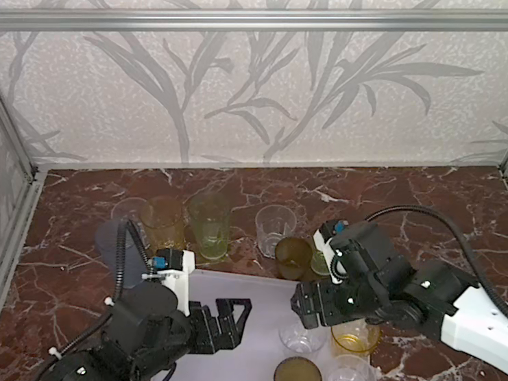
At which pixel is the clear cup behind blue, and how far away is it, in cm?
(140, 210), 105.0 cm
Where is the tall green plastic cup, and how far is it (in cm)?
(212, 245), 101.4 cm
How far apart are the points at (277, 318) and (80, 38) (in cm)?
67.6
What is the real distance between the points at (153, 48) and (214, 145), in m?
0.287
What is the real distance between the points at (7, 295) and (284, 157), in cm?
70.0
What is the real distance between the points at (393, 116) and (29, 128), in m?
0.855
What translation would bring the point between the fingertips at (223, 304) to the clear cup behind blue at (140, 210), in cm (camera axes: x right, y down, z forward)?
-18.7, -14.5, 28.5
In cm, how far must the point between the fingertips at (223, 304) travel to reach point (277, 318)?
15.7
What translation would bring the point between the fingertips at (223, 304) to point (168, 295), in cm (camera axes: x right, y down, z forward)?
-5.7, -4.3, -17.2
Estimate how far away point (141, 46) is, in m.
1.032
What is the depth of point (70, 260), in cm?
106.9
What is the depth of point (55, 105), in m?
1.138
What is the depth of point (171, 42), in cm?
103.0
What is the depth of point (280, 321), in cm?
88.1
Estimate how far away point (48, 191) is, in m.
1.199
